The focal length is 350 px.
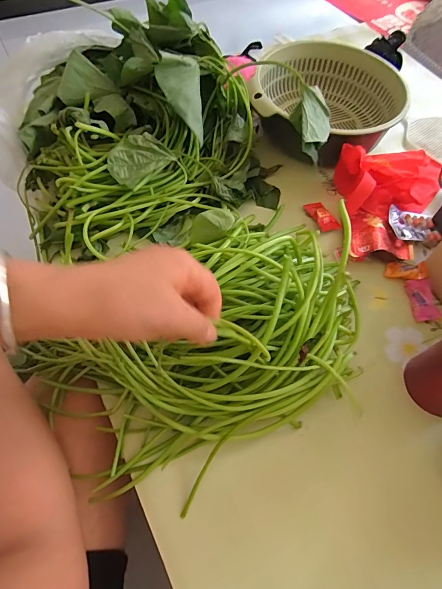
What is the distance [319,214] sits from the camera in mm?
487

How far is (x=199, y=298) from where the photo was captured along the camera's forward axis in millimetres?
271

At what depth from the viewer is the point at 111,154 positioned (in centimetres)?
42.2

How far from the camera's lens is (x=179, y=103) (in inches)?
16.79

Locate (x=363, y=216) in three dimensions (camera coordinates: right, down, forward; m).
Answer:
(0.194, -0.107, 0.484)

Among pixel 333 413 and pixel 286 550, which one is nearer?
pixel 286 550

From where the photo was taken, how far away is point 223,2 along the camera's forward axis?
199.6 cm

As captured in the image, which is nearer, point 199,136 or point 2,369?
point 2,369

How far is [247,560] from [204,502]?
5.7cm

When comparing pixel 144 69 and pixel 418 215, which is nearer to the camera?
pixel 144 69

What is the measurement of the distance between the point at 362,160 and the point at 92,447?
1.557ft

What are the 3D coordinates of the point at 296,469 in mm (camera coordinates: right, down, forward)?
(72, 167, 338)

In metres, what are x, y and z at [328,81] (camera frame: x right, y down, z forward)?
(0.189, -0.373, 0.621)

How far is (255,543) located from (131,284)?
0.255 metres

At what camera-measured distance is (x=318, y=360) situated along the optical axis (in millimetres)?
344

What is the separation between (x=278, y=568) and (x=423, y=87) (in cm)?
84.1

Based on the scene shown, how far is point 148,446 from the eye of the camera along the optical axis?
32.9 cm

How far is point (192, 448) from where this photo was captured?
33.5cm

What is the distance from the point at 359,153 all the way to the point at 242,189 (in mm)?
166

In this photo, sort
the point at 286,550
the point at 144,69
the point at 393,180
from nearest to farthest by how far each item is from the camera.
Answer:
the point at 286,550, the point at 144,69, the point at 393,180

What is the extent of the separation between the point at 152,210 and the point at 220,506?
1.087 ft

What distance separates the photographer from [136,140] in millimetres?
424

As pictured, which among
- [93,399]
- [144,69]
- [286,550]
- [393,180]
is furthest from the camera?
[393,180]
